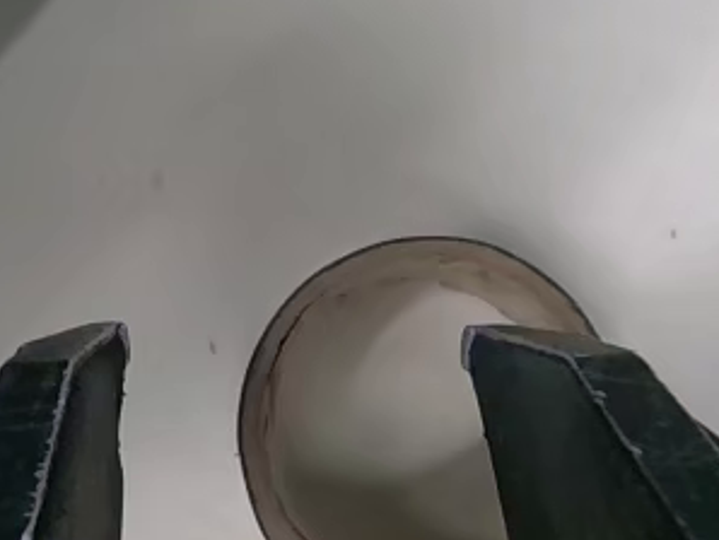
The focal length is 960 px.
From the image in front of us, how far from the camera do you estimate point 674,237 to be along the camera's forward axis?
14.1 centimetres

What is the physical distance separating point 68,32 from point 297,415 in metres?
0.070

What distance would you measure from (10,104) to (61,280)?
0.029m

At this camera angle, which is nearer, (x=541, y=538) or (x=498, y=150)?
(x=541, y=538)

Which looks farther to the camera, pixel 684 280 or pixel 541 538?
pixel 684 280

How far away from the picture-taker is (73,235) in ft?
0.463

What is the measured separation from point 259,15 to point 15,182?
45 mm

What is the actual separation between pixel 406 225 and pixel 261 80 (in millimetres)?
31

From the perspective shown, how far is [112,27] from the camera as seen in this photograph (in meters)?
0.147

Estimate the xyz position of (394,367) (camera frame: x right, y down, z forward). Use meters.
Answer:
(0.005, 0.014, 0.138)

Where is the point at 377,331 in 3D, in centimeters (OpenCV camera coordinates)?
(0.2, 0.9, 13.9)

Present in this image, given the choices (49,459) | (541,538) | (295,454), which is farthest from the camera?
(295,454)

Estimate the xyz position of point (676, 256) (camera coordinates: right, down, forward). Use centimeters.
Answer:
(4.4, -0.2, 14.0)

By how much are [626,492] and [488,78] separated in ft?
0.279

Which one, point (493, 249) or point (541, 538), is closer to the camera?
point (541, 538)

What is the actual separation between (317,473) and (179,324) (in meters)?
0.029

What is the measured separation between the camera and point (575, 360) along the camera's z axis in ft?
0.286

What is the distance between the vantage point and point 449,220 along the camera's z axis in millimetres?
142

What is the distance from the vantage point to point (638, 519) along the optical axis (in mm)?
72

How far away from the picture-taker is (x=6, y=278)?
140 millimetres

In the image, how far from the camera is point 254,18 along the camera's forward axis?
0.148m

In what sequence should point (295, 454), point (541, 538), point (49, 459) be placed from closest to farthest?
point (49, 459) → point (541, 538) → point (295, 454)

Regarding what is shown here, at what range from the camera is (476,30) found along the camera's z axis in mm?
147
